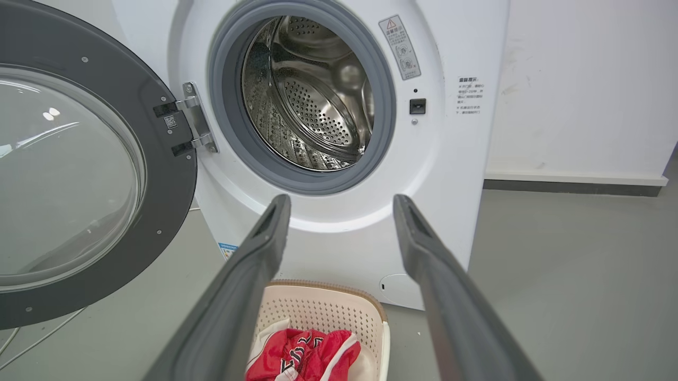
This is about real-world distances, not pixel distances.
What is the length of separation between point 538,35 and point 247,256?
0.98m

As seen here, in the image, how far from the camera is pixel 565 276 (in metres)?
0.64

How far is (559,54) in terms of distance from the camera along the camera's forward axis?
71.6cm

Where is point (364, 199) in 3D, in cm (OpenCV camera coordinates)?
(5.2, 2.1, 49.1)

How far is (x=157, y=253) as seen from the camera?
490 mm

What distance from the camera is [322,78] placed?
30.69 inches

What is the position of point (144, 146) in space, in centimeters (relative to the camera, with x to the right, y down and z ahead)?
(-32.1, -7.0, 43.0)

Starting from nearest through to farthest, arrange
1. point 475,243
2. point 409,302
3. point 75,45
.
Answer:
point 75,45, point 409,302, point 475,243

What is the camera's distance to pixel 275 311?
1.898 feet

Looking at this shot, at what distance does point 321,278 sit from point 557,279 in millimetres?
588

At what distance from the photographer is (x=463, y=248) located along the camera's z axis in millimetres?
458

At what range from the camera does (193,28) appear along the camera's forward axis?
42.5 centimetres

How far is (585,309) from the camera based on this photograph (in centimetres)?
55.9

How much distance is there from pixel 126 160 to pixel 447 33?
19.83 inches

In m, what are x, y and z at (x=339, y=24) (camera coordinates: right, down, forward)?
(0.004, -0.222, 0.351)

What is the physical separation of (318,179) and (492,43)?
0.34 metres

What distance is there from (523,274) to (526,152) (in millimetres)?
443

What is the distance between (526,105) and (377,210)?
68.1cm

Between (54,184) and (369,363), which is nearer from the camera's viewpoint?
(54,184)

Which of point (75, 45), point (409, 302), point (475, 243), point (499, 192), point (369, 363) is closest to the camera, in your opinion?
point (75, 45)

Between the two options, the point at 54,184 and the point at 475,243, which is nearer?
the point at 54,184

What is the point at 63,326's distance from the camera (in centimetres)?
70.7

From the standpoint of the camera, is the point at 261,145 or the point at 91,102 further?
the point at 261,145
